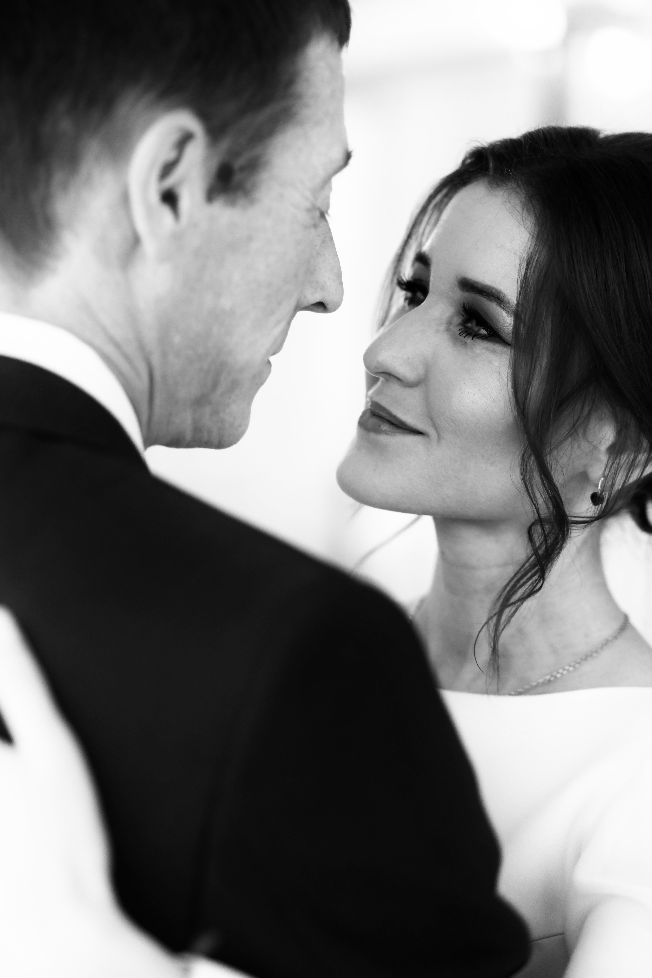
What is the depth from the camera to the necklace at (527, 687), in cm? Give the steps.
Edges: (411, 617), (625, 631)
True size across the line of sight ≈ 12.3 cm
Apparent size = √((625 - 411)² + (631 - 617)²) = 214 px
Focal length ≈ 2280 px
Depth = focal length × true size / apparent size = 2280 × 12.3 / 214 = 131.0 cm
